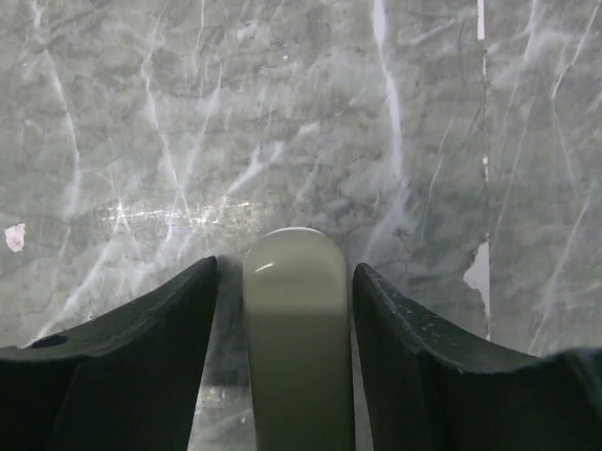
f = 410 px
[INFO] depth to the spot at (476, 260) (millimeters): 155
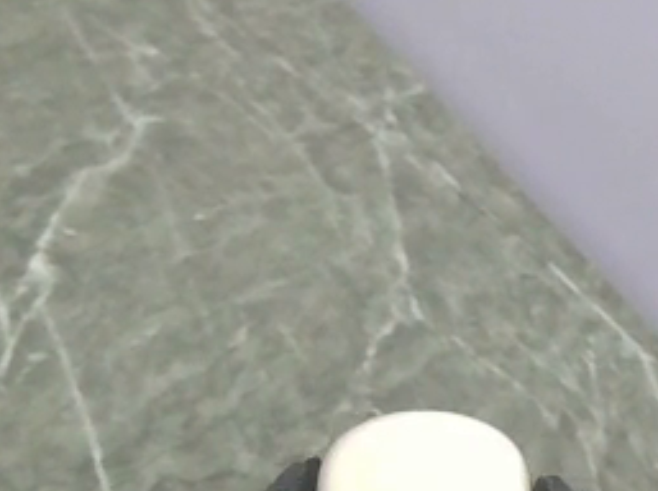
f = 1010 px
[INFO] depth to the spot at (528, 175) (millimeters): 777
